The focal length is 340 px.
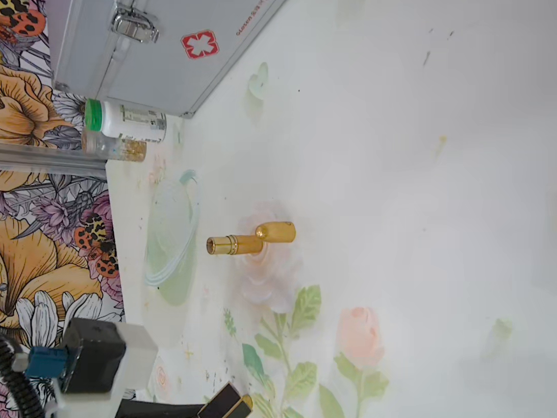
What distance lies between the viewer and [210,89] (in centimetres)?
44.9

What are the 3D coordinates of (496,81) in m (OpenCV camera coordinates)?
(0.125, -0.066, 0.209)

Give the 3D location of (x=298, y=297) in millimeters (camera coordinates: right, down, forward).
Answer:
(19, 83, 330)

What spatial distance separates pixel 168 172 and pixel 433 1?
0.433 m

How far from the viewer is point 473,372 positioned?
20.7 cm

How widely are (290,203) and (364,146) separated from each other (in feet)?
0.304

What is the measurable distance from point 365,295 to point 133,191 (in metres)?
0.560

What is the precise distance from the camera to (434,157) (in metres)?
0.234

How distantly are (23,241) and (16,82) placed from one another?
317 millimetres

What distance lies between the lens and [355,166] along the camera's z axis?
11.12 inches

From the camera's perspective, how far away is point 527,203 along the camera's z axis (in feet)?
0.634

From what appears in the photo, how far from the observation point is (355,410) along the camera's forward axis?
273mm

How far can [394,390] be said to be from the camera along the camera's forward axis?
0.813 ft

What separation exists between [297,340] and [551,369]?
203 millimetres

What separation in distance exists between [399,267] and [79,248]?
0.790 metres

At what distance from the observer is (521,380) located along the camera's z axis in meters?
0.188

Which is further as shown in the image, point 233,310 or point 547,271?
point 233,310

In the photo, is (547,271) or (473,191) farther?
(473,191)

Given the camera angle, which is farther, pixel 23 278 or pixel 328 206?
pixel 23 278

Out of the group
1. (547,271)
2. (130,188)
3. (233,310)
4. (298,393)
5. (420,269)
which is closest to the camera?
(547,271)

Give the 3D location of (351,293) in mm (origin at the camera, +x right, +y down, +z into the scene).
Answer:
(61, 67, 281)

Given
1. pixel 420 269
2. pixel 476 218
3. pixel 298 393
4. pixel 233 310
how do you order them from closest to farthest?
1. pixel 476 218
2. pixel 420 269
3. pixel 298 393
4. pixel 233 310

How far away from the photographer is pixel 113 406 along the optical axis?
182 mm
